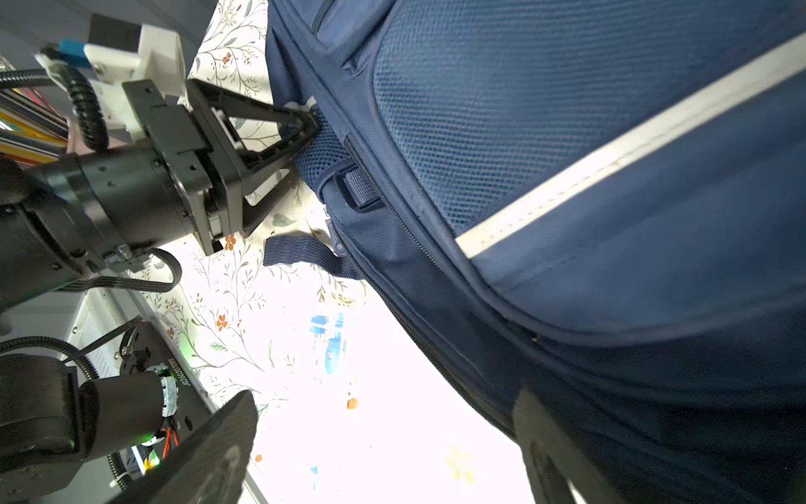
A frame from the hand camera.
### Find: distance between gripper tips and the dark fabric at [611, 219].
Approximately 9.3cm

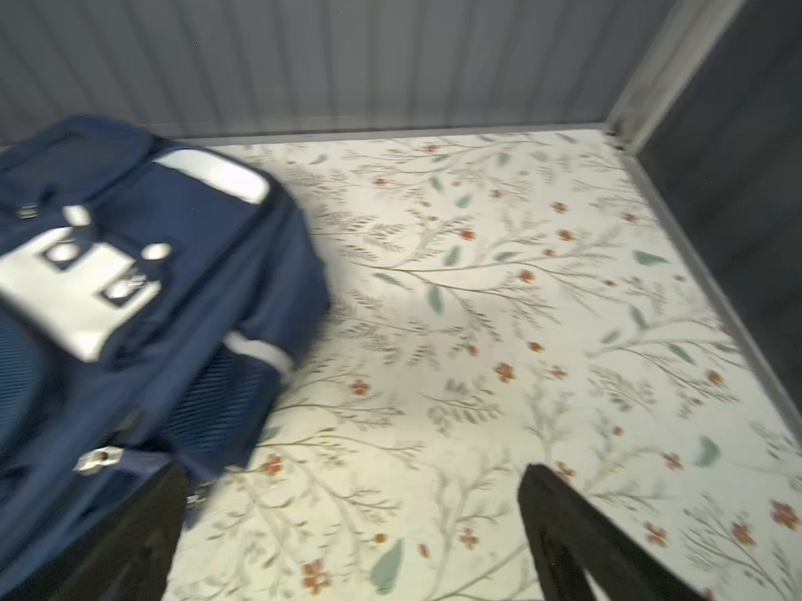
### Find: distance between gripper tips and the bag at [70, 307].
Approximately 22.7cm

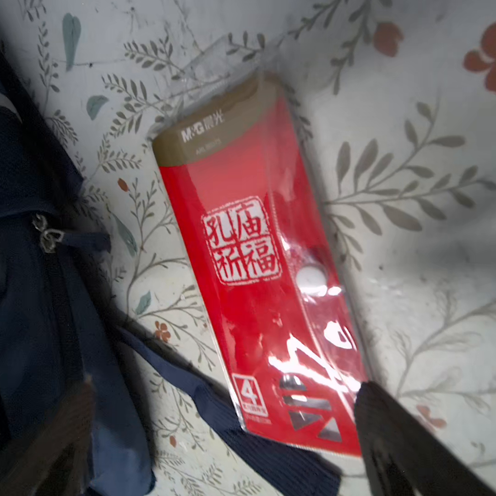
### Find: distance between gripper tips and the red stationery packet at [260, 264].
Approximately 6.1cm

